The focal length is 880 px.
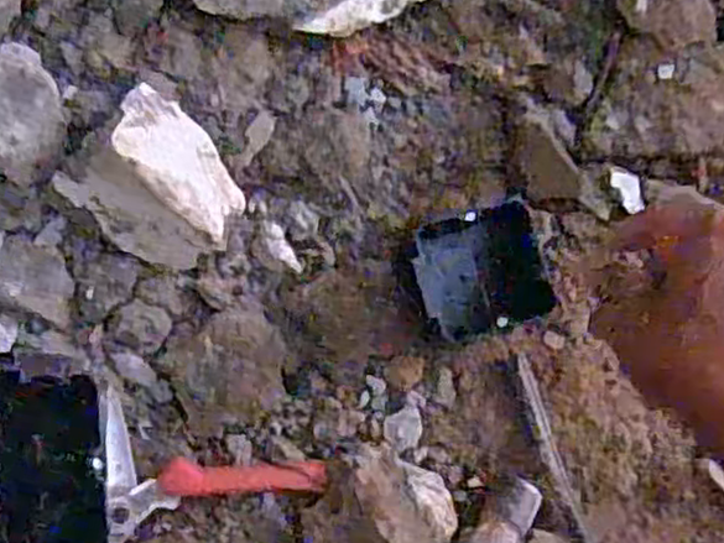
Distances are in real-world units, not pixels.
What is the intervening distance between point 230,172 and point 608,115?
22.3cm

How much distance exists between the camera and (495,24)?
1.766 ft

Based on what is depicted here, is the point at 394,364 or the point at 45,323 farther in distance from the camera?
the point at 394,364

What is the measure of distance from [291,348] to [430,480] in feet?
0.350

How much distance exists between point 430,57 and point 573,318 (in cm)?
17.7

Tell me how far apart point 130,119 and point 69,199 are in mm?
53

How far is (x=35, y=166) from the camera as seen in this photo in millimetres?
453

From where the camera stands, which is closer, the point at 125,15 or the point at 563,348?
the point at 125,15

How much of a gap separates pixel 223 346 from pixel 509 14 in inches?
10.28

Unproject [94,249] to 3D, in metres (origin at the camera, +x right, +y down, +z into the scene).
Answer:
(-0.147, -0.012, 0.473)

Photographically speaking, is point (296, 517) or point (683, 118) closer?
point (296, 517)

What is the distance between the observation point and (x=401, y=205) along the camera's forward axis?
1.704ft

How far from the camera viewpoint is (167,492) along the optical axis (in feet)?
1.477

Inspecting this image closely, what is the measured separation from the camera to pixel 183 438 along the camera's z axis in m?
0.472

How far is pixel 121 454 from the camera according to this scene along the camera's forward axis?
0.443 metres

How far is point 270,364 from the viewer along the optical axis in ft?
1.612

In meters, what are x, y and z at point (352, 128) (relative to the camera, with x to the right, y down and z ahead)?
(-0.006, -0.083, 0.511)

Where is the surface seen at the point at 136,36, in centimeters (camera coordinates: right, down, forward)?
(-12.4, -13.0, 47.9)

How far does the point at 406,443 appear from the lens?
0.504m

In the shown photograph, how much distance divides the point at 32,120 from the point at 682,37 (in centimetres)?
37.4

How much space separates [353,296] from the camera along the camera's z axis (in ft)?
1.665
